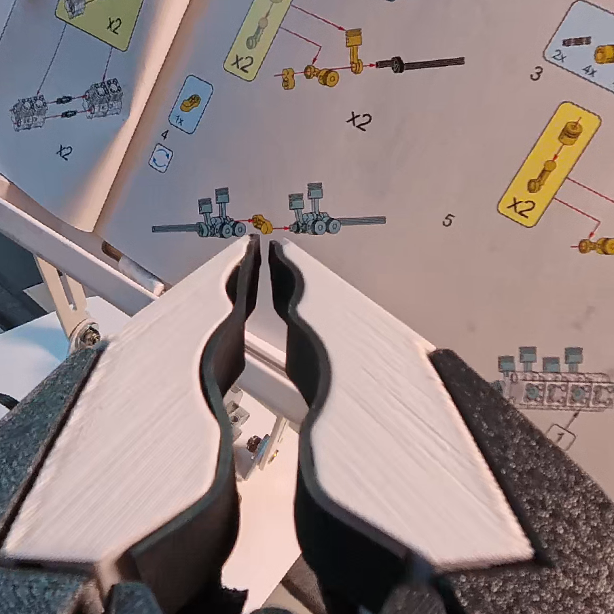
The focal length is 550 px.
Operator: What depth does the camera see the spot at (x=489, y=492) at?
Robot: Roughly 74 mm
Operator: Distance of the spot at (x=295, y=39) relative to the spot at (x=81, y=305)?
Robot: Roughly 226 mm
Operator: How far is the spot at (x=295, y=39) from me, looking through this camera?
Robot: Roughly 159 mm
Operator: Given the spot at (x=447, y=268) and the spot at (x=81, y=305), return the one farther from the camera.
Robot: The spot at (x=81, y=305)
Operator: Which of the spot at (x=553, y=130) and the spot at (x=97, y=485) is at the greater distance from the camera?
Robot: The spot at (x=553, y=130)
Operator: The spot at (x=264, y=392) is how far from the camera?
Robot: Roughly 163 mm
